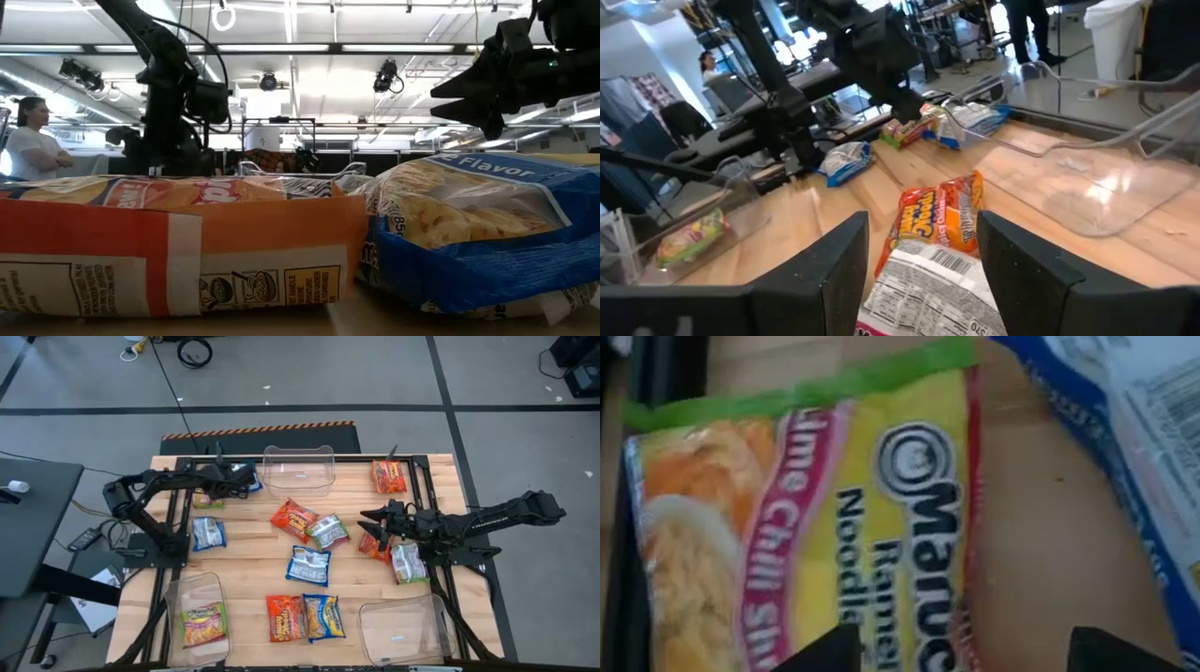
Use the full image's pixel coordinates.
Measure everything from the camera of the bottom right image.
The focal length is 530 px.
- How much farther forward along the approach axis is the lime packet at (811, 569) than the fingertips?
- roughly 0.031m
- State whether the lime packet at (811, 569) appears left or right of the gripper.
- left
